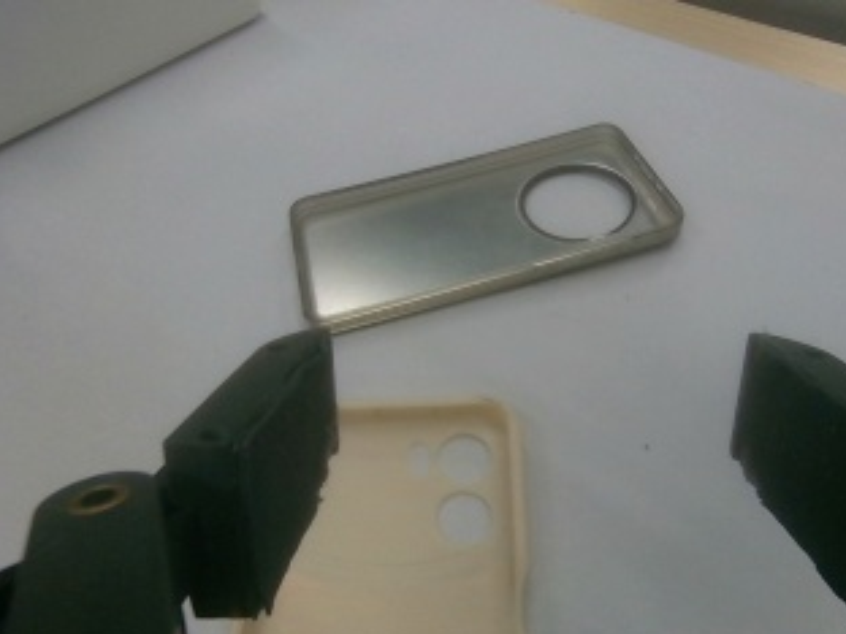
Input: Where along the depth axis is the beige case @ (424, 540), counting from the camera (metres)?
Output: 0.181 m.
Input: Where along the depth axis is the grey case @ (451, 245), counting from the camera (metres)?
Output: 0.263 m.
